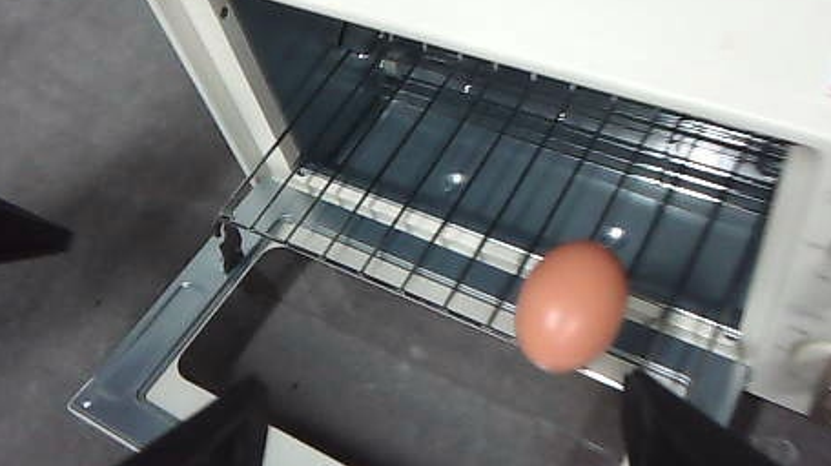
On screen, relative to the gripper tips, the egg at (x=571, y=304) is higher.
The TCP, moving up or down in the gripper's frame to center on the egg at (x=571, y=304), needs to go 0.094 metres down.
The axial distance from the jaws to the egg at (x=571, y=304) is 0.203 metres.
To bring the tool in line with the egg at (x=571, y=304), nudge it right.
